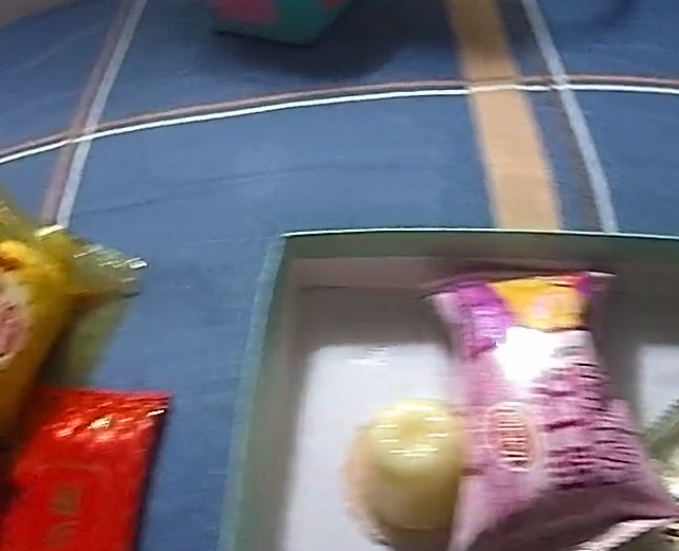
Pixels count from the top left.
For the purple packet and point (186,300), which is farther from the camera?

Point (186,300).

Of the two, the flat red packet and point (370,104), which is closest to the camera?

The flat red packet.

